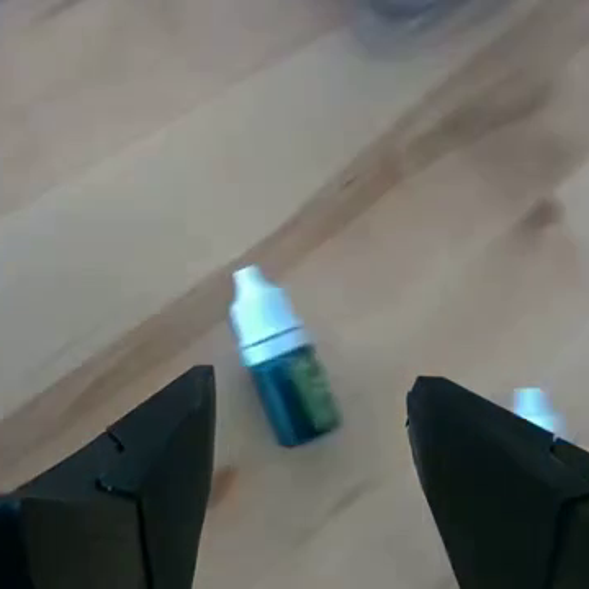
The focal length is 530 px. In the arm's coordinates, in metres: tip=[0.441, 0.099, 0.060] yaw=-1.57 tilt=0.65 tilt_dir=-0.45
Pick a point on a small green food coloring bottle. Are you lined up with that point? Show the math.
Small green food coloring bottle: at (283, 370)
Spot straight below the gripper: (273, 400)
Error right in the image ~ 0.002 m
Error up in the image ~ 0.008 m
Image right, in the arm's axes = (cos(yaw), sin(yaw)) = (cos(-1.57), sin(-1.57)) = (0.001, -1.000)
Image up, in the arm's axes = (-sin(yaw), cos(yaw)) = (1.000, 0.001)
Move = error right * image right + error up * image up = 0.002 * (0.001, -1.000) + 0.008 * (1.000, 0.001) = (0.008, -0.002) m
New position = tip + move = (0.441, 0.099) + (0.008, -0.002) = (0.449, 0.097) m
Length of the move = sqrt(0.008**2 + (-0.002)**2) = 0.008 m
Lined up (within 0.02 m)? 0.008 < 0.02, so yes
